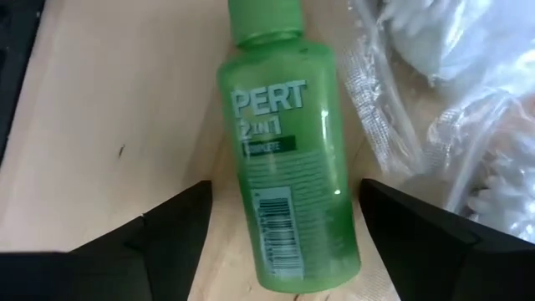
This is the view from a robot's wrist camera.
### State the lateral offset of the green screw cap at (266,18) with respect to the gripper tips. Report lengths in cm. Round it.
Estimate: 1cm to the left.

